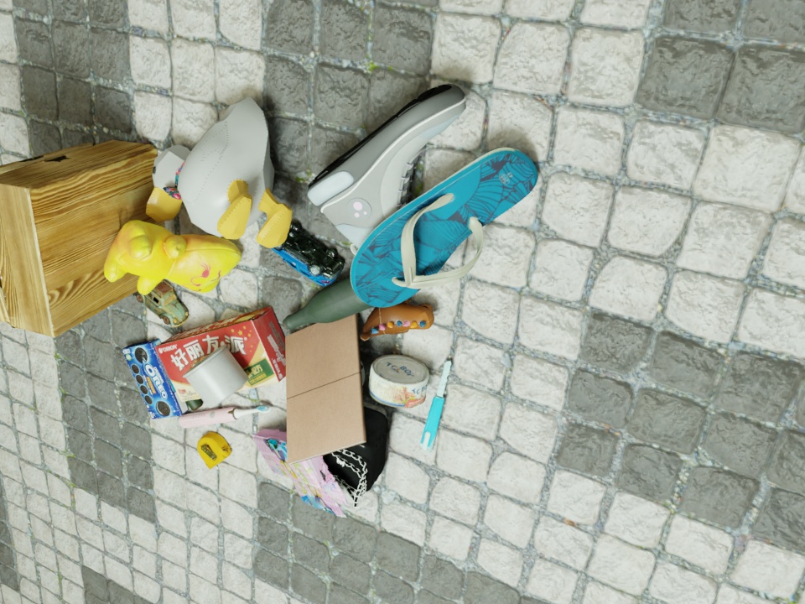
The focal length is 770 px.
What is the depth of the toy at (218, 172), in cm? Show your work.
Edges: (238, 102), (237, 239)
True span across the view ~ 20.0 cm
Span in pixels = sqrt((238 - 237)**2 + (239 - 102)**2) = 137 px
Depth = focal length * true span / span in pixels = 770 * 20.0 / 137 = 112.4 cm
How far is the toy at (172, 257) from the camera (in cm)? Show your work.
Edges: (109, 248), (229, 273)
True span across the view ~ 19.1 cm
Span in pixels = sqrt((229 - 109)**2 + (273 - 248)**2) = 123 px
Depth = focal length * true span / span in pixels = 770 * 19.1 / 123 = 119.6 cm
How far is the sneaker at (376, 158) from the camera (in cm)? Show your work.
Edges: (461, 88), (330, 222)
True span across the view ~ 24.4 cm
Span in pixels = sqrt((461 - 330)**2 + (222 - 88)**2) = 187 px
Depth = focal length * true span / span in pixels = 770 * 24.4 / 187 = 100.5 cm
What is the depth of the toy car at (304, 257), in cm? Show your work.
Edges: (286, 237), (339, 277)
True span across the view ~ 9.7 cm
Span in pixels = sqrt((339 - 286)**2 + (277 - 237)**2) = 66 px
Depth = focal length * true span / span in pixels = 770 * 9.7 / 66 = 113.2 cm
